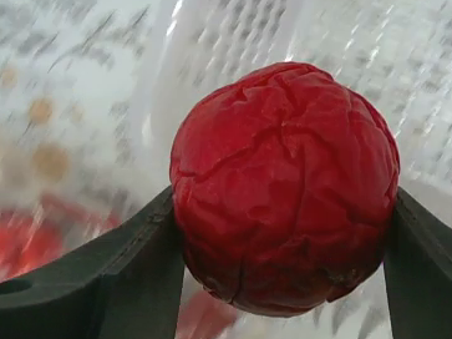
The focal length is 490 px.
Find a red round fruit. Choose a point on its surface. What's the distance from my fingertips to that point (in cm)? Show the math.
Where the fingertips would meet: at (287, 196), depth ≈ 14.9 cm
Red round fruit: at (284, 165), depth ≈ 11.0 cm
Ahead = object depth - fingertip depth = 11.0 - 14.9 = -3.9 cm
Right of the fingertips ≈ 0.0 cm
Down from the fingertips ≈ -1.2 cm
Total distance = √(ahead² + right² + down²) = √((-3.9)² + 0.0² + (-1.2)²) = 4.1 cm
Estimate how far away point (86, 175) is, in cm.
34.8
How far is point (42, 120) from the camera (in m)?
0.353
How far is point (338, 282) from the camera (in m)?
0.115
